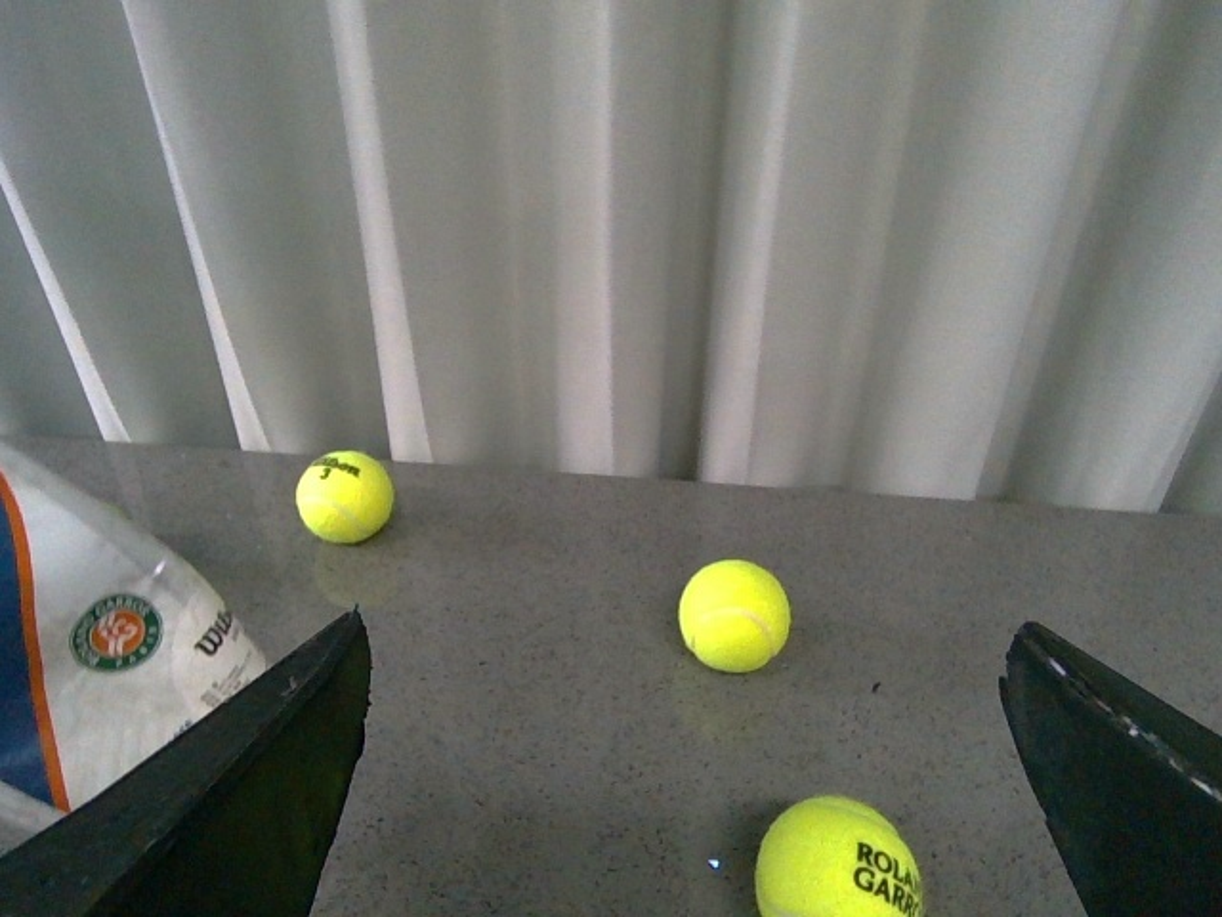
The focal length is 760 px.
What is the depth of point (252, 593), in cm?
53.1
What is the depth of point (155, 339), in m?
0.67
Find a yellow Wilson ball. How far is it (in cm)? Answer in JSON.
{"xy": [833, 858], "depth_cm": 29.7}
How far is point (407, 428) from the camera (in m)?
0.67
